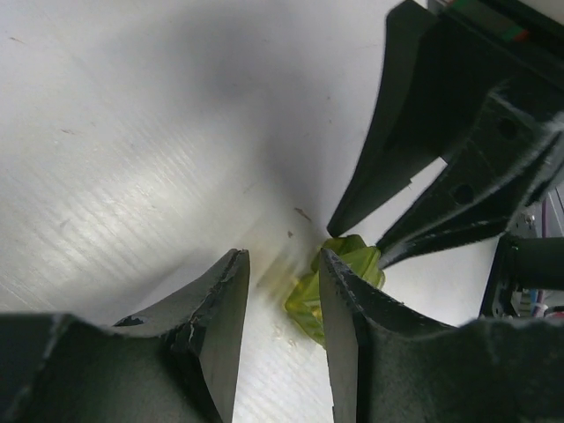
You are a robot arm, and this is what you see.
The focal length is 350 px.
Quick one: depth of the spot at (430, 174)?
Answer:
Around 0.325 m
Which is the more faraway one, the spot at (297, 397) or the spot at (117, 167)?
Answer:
The spot at (297, 397)
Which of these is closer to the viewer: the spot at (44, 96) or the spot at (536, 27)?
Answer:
The spot at (536, 27)
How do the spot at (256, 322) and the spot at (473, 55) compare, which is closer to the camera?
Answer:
The spot at (473, 55)
